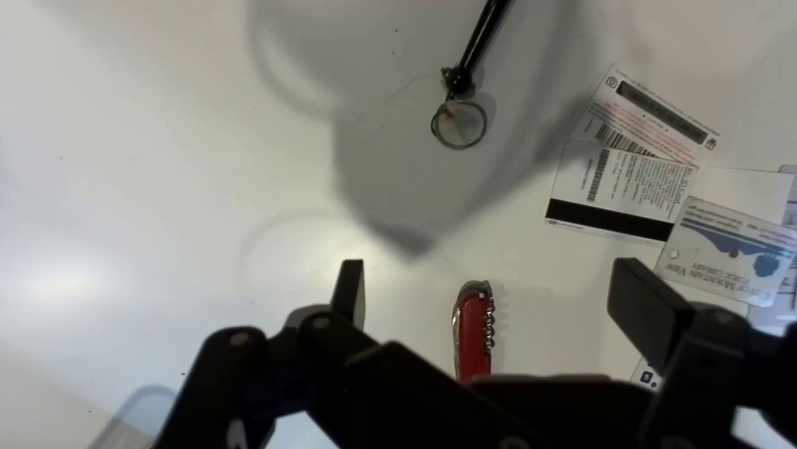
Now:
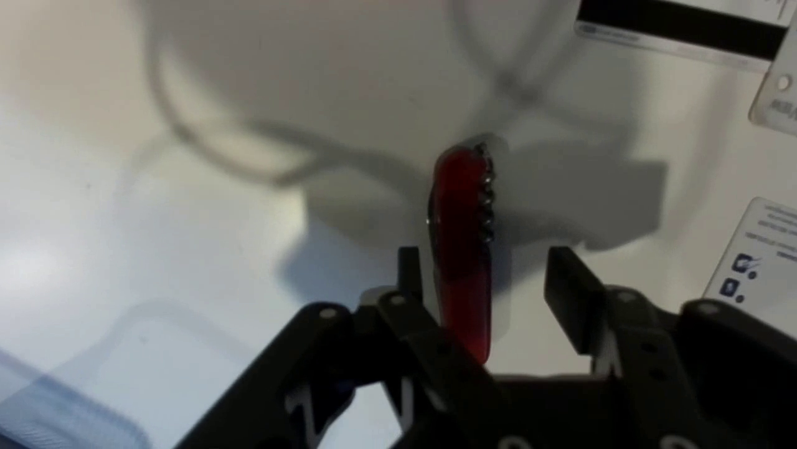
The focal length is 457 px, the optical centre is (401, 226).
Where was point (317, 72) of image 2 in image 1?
[389, 242]
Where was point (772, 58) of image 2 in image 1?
[665, 240]
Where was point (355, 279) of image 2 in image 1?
hidden
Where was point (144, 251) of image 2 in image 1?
hidden
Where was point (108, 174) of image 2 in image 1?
[259, 297]
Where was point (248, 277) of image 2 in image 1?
hidden
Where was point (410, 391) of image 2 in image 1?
on the gripper
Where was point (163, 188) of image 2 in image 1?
[291, 305]
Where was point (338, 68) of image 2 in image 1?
[401, 240]
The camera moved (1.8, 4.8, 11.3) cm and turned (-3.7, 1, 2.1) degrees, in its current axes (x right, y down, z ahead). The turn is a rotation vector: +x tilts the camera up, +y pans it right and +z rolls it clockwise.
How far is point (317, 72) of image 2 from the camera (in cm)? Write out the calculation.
Match in image 1: (389, 242)
Lens distortion: small
Without the rotation = (389, 242) rotated by (3.7, -1, -2.1) degrees = (381, 213)
Parallax in y = 213 − 72 = 141 px
Pixels from centre = 213 − 226 = -13 px
Depth = (focal length × move down − pixels from centre × move ahead) ÷ parallax = (457 × 4.8 − (-13) × 11.3) ÷ 141 = (2193.6 − (-146.9)) ÷ 141 = 2340.5 ÷ 141 = 16.6 cm
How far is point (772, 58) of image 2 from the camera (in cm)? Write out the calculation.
Match in image 1: (665, 240)
Lens distortion: small
Without the rotation = (665, 240) rotated by (3.7, -1, -2.1) degrees = (654, 201)
Parallax in y = 201 − 58 = 143 px
Pixels from centre = 201 − 226 = -25 px
Depth = (focal length × move down − pixels from centre × move ahead) ÷ parallax = (457 × 4.8 − (-25) × 11.3) ÷ 143 = (2193.6 − (-282.5)) ÷ 143 = 2476.1 ÷ 143 = 17.3 cm
